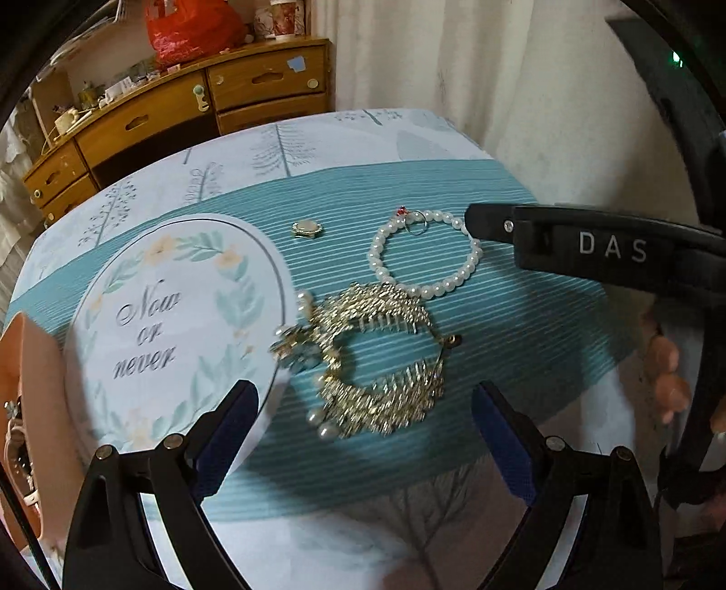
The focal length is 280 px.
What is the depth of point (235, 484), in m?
0.102
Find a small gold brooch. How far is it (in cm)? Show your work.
Location: (307, 229)
Opposite edges: (291, 227), (322, 230)
Size in the image = √((322 - 291)² + (230 - 227)²) = 31 px
Real size ≈ 2.1 cm
Depth = focal length · real size / size in the image = 280 · 2.1 / 31 = 19.0 cm
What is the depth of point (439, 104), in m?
0.337
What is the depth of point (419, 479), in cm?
10.8
